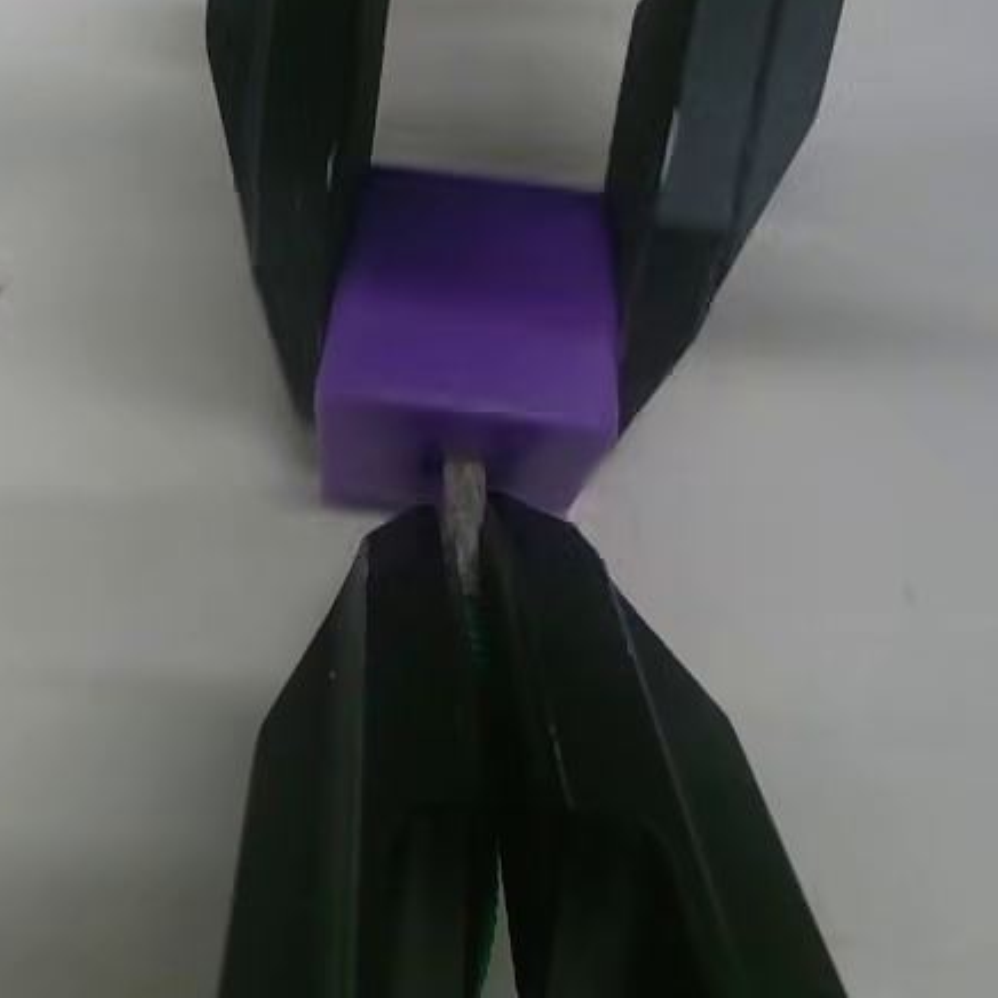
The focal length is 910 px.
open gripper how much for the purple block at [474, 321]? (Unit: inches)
Approximately 1.1 in.
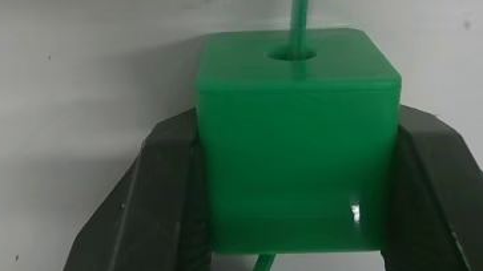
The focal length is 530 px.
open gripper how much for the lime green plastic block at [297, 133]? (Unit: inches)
Approximately 1.1 in.
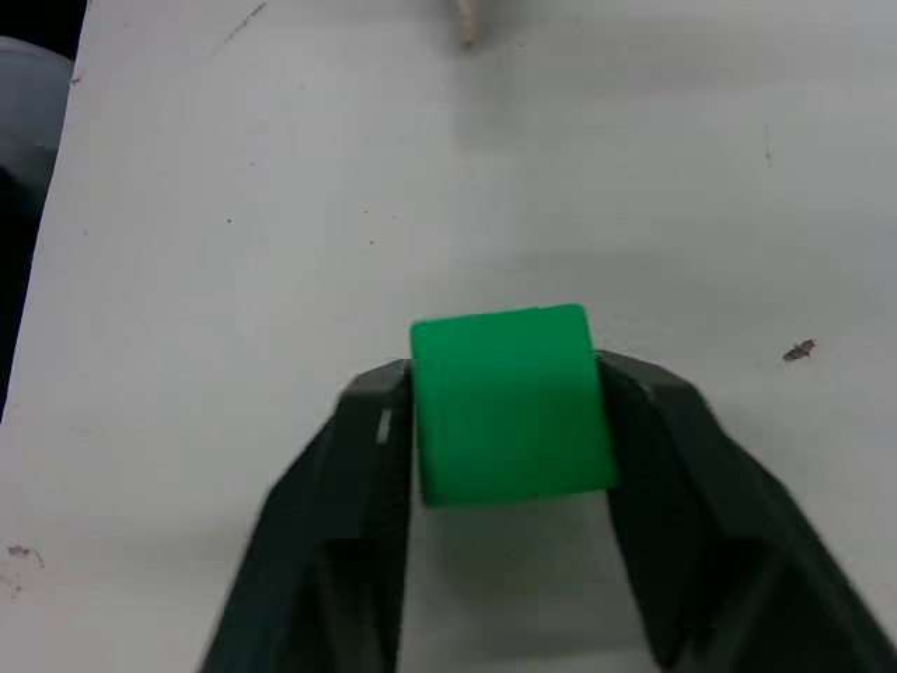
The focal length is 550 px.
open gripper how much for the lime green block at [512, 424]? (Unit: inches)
Approximately 1.1 in.
